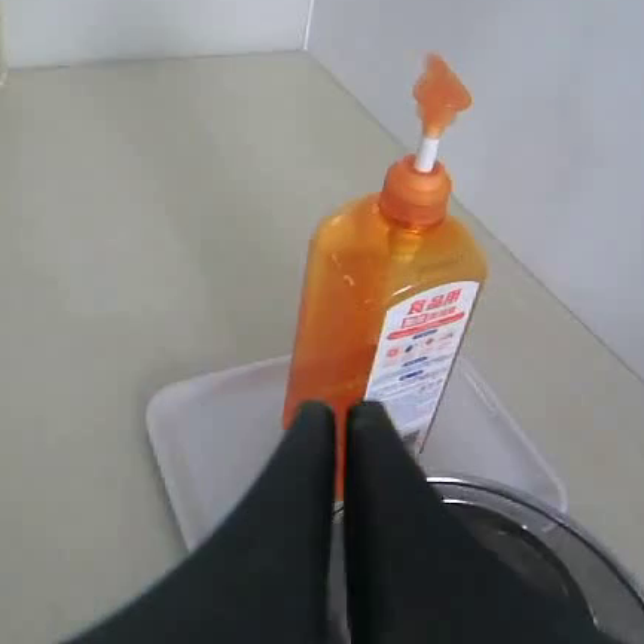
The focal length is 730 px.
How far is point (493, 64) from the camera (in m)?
0.727
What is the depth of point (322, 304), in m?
0.413
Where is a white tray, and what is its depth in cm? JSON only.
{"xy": [214, 427], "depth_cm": 53.2}
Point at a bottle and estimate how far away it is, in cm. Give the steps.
Position in the image: (396, 271)
Edges: (310, 248), (472, 308)
Span in the image = sqrt((472 - 310)^2 + (308 - 248)^2) = 173 px
Actual span ≈ 9.9 cm
Depth = focal length * actual span / span in the image = 730 * 9.9 / 173 = 41.8 cm
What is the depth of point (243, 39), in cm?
100.0
